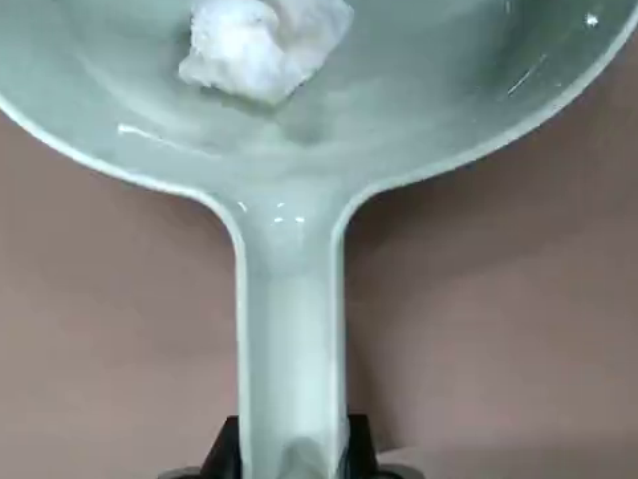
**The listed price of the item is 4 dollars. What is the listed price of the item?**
4 dollars

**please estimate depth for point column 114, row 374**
About 22 cm.

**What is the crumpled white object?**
Apparently a crumpled piece of tissue or paper

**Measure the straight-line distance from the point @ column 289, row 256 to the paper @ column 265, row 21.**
About 9 cm.

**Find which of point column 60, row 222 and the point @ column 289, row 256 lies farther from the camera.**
Point column 60, row 222.

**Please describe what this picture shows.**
A pale green, glossy, rounded pan-like object with a handle holds a crumpled white item above a plain brownish-pink surface.

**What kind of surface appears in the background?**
A plain brownish-pink surface

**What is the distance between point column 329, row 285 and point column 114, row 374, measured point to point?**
About 12 cm.

